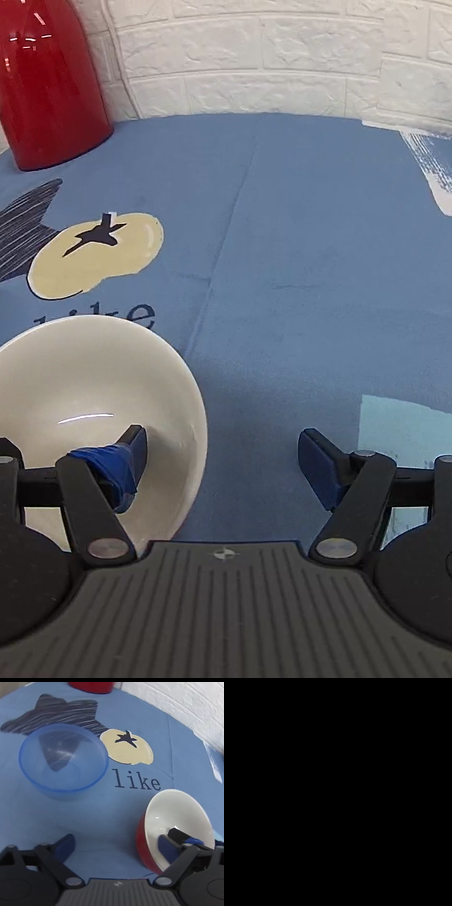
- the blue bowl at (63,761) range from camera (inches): 8
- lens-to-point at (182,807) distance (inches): 7
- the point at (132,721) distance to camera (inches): 13
